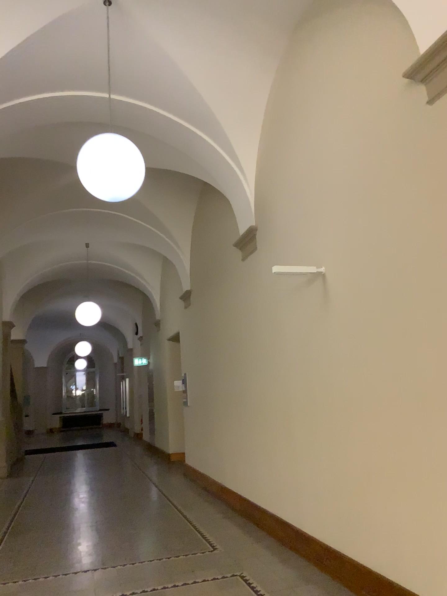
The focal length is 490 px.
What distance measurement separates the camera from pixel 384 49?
3.22 meters

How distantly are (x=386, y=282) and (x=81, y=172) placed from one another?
226 centimetres

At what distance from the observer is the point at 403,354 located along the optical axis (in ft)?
10.1

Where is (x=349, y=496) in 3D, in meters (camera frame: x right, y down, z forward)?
(0.94, 1.52, 3.68)

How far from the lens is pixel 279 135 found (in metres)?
4.90

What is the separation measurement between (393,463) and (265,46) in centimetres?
381

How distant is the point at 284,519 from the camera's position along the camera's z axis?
4660 millimetres

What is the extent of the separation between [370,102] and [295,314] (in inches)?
76.7

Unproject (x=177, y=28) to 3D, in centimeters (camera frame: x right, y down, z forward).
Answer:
(-40, -233, 437)

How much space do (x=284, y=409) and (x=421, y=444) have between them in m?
1.95

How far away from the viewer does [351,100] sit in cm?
361

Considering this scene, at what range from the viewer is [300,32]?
4.47m

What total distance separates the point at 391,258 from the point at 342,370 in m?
1.03

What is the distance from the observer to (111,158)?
351 centimetres

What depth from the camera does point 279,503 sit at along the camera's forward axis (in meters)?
4.79

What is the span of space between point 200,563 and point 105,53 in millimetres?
4599

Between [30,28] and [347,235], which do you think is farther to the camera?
[30,28]

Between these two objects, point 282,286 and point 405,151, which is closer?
point 405,151

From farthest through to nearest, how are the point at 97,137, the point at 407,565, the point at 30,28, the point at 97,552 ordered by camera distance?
the point at 97,552, the point at 30,28, the point at 97,137, the point at 407,565

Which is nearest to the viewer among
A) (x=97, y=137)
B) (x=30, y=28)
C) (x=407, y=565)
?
(x=407, y=565)

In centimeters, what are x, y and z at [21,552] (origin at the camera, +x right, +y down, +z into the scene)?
(-187, 241, 458)

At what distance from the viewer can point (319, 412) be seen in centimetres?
416

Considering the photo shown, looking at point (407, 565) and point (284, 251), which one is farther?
point (284, 251)
